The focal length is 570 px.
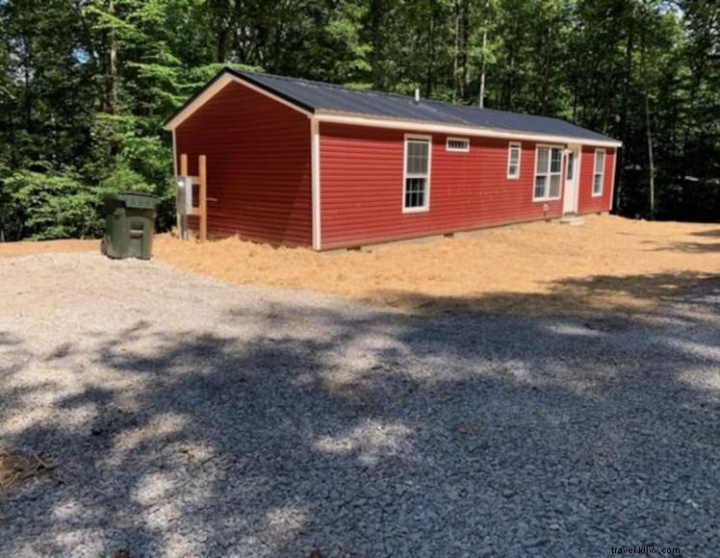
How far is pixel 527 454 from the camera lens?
2.97 m

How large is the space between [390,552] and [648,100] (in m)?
27.4

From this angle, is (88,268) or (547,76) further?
(547,76)

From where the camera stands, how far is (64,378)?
4.05m

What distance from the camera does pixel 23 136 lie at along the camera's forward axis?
18016 mm

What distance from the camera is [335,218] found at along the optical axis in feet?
33.5

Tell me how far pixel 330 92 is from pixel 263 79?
4.92ft

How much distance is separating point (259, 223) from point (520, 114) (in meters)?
11.3

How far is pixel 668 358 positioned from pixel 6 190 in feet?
59.4

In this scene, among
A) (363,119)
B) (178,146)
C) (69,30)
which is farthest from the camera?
(69,30)

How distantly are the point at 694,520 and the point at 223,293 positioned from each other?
571cm

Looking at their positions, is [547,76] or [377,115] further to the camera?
[547,76]

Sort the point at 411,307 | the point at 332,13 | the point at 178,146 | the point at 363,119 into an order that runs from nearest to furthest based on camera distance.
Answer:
1. the point at 411,307
2. the point at 363,119
3. the point at 178,146
4. the point at 332,13

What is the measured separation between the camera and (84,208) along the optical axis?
16.7 m

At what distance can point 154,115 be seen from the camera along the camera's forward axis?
56.5 ft

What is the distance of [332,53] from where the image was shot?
21.8 meters

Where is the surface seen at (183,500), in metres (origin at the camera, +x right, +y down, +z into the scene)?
(-0.79, 1.00, 2.56)

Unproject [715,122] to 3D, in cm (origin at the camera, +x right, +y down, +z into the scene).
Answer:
(1517, -667, 2433)

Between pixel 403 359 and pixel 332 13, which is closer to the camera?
pixel 403 359

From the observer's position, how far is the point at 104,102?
57.6ft

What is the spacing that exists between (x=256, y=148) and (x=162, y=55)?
7.10 meters

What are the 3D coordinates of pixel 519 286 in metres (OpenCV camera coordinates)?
(2.24, 0.10, 8.03)

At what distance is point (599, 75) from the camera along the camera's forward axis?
2725 cm
